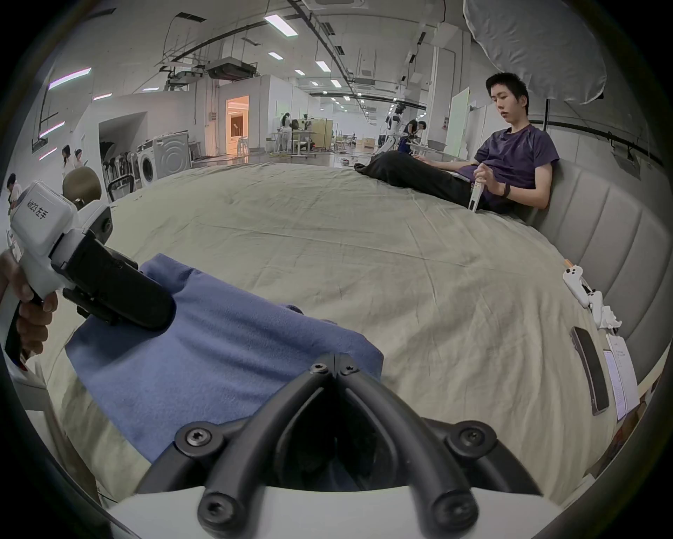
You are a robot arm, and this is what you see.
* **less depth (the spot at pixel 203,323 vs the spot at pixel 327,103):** the spot at pixel 203,323
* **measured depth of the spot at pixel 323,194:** 479 mm
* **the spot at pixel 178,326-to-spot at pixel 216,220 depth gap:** 176 mm
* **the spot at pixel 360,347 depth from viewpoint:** 133 mm
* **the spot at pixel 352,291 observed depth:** 208 mm
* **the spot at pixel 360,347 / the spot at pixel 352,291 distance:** 82 mm
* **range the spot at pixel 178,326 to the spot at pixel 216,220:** 238 mm
